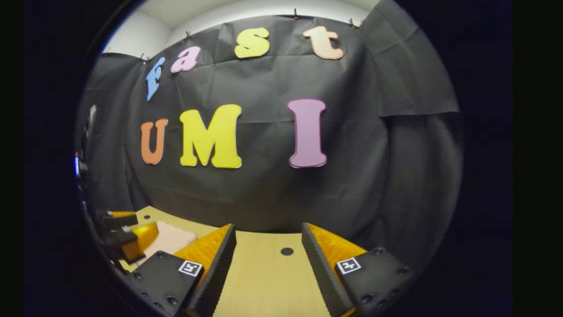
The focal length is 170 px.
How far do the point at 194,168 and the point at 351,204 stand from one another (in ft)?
2.592

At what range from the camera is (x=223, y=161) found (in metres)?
0.733

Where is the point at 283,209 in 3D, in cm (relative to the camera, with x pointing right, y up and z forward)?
(1.2, -26.5, 75.3)

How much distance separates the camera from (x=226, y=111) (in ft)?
2.327

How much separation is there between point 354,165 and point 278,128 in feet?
1.274

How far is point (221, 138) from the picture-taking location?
72.1 cm

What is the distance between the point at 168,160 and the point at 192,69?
1.880 ft

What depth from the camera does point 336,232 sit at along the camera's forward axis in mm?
747

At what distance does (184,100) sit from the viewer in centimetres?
71.6

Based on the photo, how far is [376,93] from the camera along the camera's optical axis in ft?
2.260

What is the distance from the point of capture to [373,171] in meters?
0.709

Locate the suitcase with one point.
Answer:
(172,237)

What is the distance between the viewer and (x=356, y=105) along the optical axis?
69.3 cm

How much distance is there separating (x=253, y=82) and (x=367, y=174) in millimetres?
709

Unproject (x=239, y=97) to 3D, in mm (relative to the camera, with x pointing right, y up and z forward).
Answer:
(-181, 315, 700)
